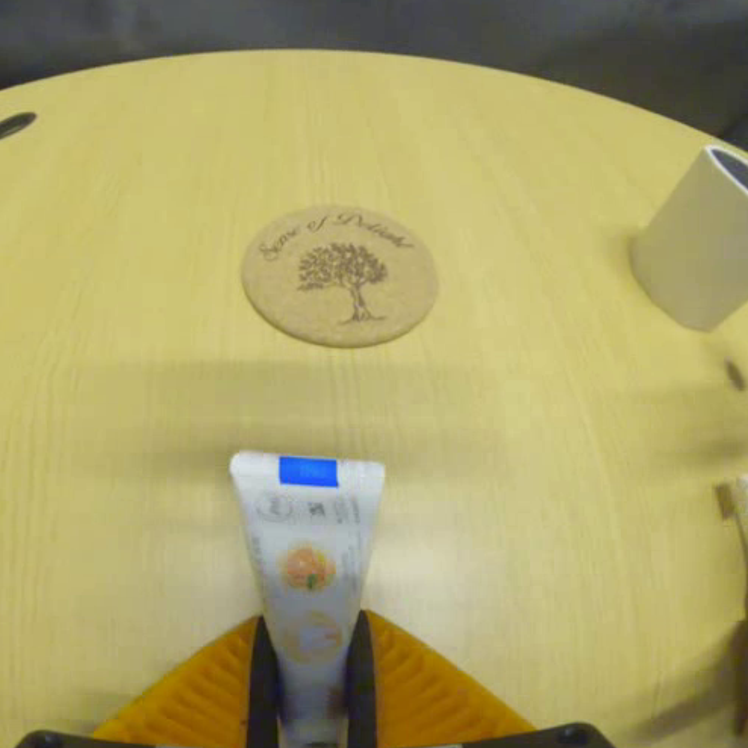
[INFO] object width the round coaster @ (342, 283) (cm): 9.2
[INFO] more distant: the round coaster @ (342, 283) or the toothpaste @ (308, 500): round coaster
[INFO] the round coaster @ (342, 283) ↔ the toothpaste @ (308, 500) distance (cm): 13.8
